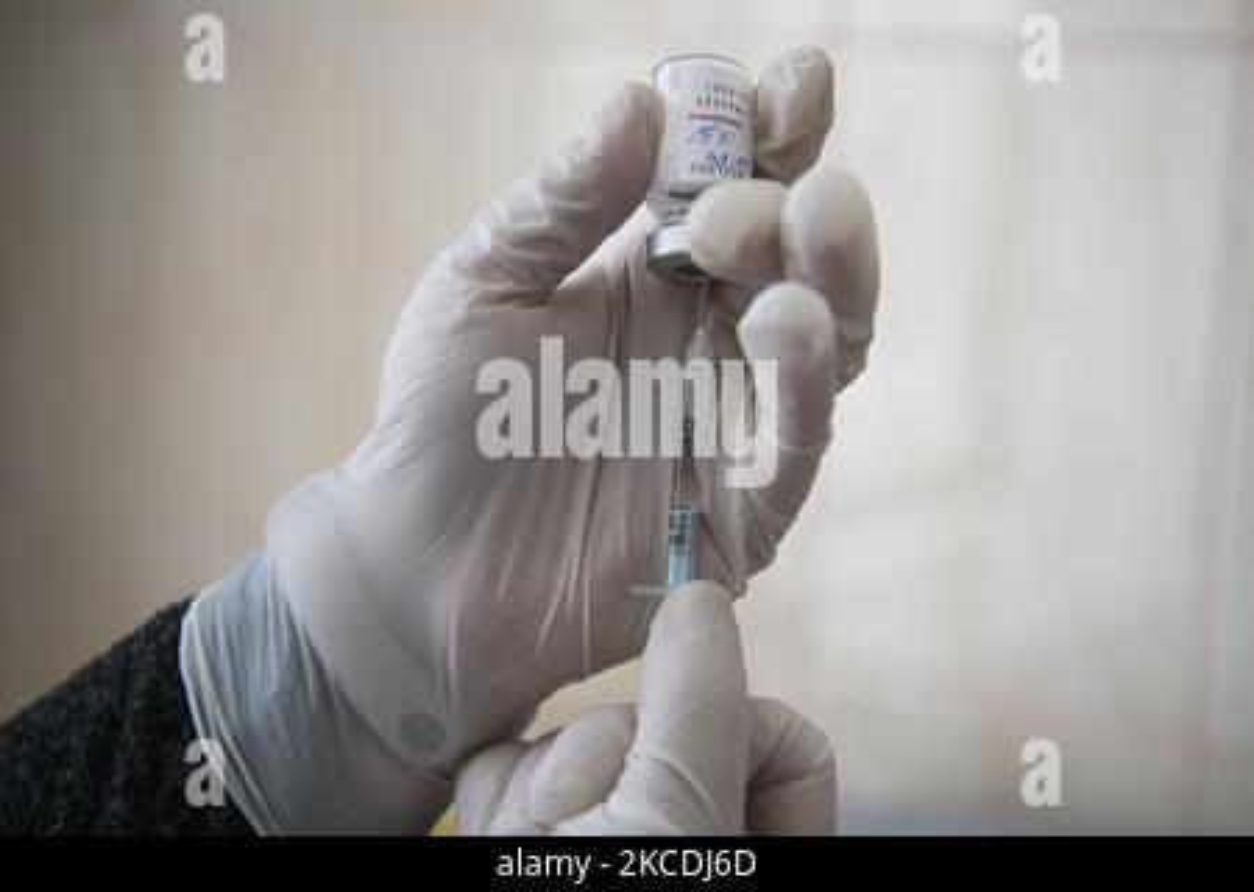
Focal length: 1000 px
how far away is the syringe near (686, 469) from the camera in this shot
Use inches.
I'd say 9.5 in.

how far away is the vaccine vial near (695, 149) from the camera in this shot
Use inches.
I'd say 8.5 in.

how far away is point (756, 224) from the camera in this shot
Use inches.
I'd say 7.6 in.

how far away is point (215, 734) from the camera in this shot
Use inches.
I'd say 9.1 in.

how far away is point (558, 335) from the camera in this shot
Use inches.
I'd say 9.6 in.

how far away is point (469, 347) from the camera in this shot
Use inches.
I'd say 9.2 in.

